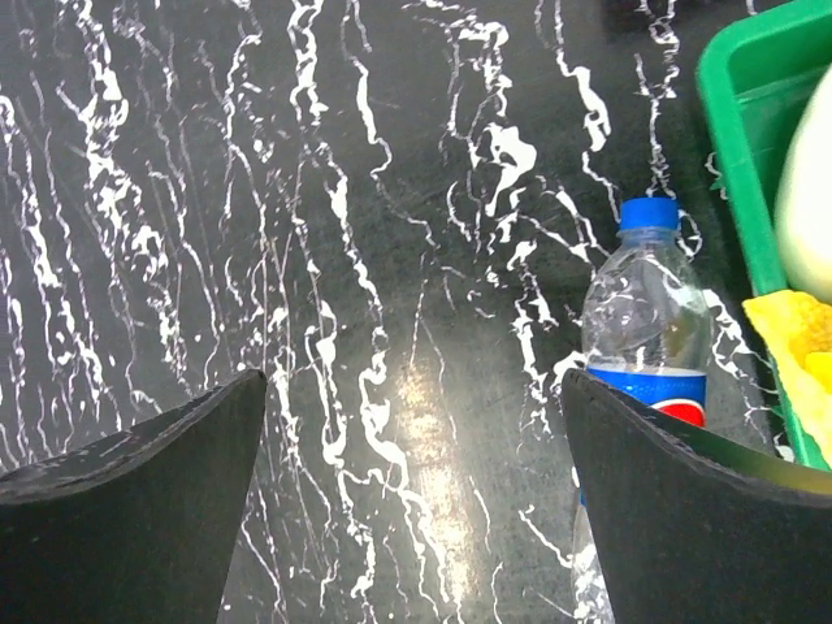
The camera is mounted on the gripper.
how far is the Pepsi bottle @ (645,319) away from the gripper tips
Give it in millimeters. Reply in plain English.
Distance from the claw tips to the Pepsi bottle @ (645,319) is estimated at 163 millimeters.
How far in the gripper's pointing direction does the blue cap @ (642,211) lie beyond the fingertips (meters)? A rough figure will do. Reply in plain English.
The remaining forward travel before the fingers are even with the blue cap @ (642,211) is 0.14 meters.
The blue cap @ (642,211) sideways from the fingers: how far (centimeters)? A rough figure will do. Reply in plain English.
The arm's lateral step to align the jaws with the blue cap @ (642,211) is 12 centimeters to the right.
